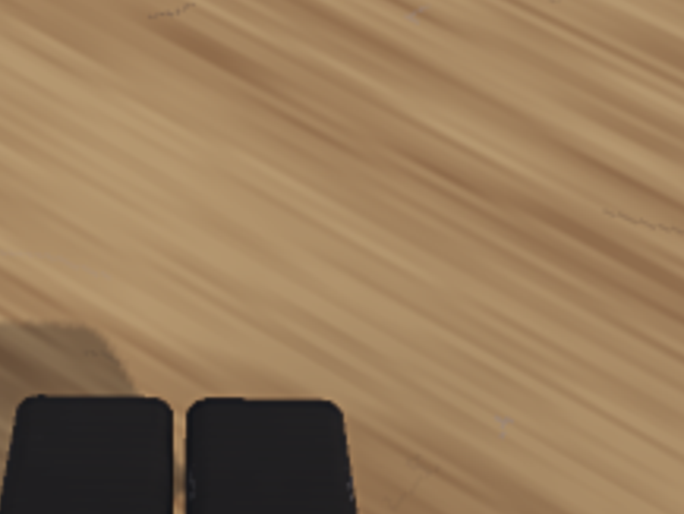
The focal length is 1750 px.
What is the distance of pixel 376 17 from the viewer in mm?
130

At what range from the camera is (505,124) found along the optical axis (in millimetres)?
126

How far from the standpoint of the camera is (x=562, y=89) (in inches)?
4.99

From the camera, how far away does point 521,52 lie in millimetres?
128

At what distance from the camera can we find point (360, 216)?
124 millimetres
